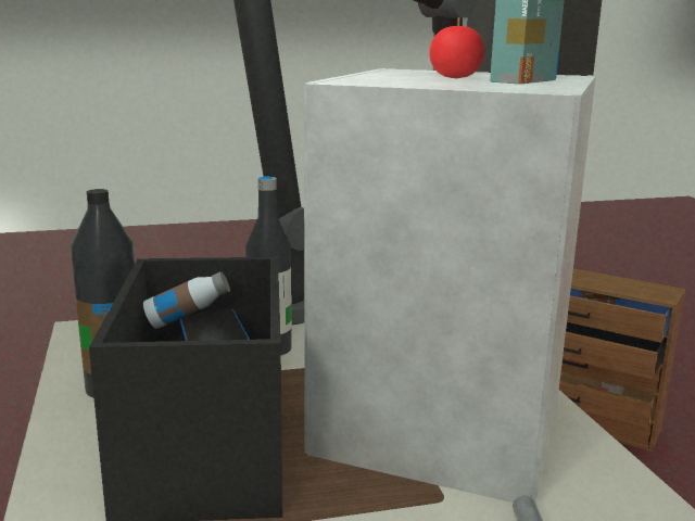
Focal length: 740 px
For this image, determine the depth of the phone near x=213, y=326. Tell me briefly.
=> That's 97.5 centimetres.
Please report the distance between the lens and the bottle near x=185, y=300. Tell me briefly.
=> Depth: 99.5 centimetres.
If you measured straight from the bottle near x=185, y=300 to the phone near x=213, y=326 with a ruler, what would you get? Tell me briefly.
=> About 5.7 centimetres, straight-line.
Which is nearest the camera out of pixel x=232, y=322 and pixel x=596, y=306? Tell me briefly.
=> Pixel x=232, y=322.
What is the Euclidean distance between pixel x=100, y=380 and pixel x=232, y=322? Tell me briefly.
=> Around 23.1 centimetres.
